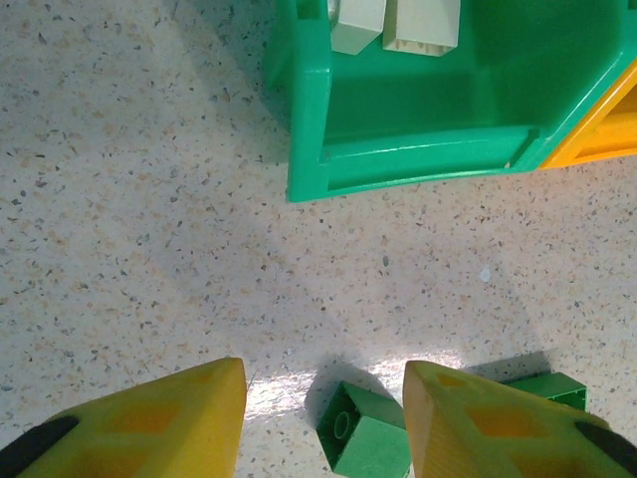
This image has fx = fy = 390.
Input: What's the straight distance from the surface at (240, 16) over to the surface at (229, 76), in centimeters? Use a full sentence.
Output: From the surface at (240, 16) to the surface at (229, 76) it is 3 cm.
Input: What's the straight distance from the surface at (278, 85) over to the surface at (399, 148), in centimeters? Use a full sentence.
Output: From the surface at (278, 85) to the surface at (399, 148) it is 6 cm.
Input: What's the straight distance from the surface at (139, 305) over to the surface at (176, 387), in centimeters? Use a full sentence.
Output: From the surface at (139, 305) to the surface at (176, 387) it is 12 cm.
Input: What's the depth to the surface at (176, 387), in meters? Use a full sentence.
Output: The surface at (176, 387) sits 0.07 m from the camera.
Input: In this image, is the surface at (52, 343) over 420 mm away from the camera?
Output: No
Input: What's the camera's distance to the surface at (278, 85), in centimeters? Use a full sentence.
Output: From the viewpoint of this photo, the surface at (278, 85) is 17 cm away.
